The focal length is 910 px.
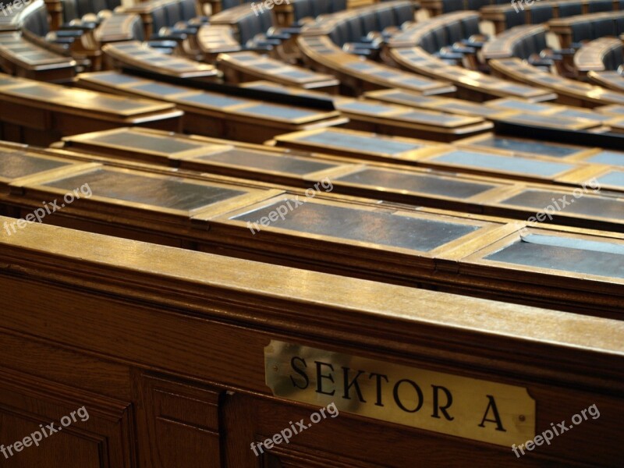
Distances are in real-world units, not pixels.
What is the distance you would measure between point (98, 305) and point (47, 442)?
331 millimetres

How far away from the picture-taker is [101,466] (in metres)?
1.50

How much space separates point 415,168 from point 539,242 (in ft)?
3.51

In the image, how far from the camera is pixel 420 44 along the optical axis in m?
7.77

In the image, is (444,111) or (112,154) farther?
(444,111)

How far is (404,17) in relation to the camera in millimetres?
9914

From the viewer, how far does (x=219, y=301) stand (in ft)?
4.11

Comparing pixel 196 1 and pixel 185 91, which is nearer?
pixel 185 91

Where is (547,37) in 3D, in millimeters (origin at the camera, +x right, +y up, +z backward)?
(2496, 2075, -9602)

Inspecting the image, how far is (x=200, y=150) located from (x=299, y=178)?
1.79 feet

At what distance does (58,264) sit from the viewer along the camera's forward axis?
1402 millimetres

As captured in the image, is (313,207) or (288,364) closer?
(288,364)

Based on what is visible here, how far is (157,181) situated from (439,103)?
241cm

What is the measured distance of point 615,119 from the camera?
421 centimetres

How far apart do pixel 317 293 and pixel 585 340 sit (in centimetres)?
36

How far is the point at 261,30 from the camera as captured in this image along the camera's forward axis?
28.8 feet

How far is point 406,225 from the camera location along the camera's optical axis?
2.02 meters

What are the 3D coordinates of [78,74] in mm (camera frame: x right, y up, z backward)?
(-1355, 925, -5266)

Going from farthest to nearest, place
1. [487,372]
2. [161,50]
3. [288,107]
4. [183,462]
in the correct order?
[161,50], [288,107], [183,462], [487,372]

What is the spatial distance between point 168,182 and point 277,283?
49.7 inches

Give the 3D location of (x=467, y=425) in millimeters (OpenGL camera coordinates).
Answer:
(191, -234, -1111)

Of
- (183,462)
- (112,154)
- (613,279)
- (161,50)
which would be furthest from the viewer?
(161,50)

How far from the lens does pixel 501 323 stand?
42.7 inches
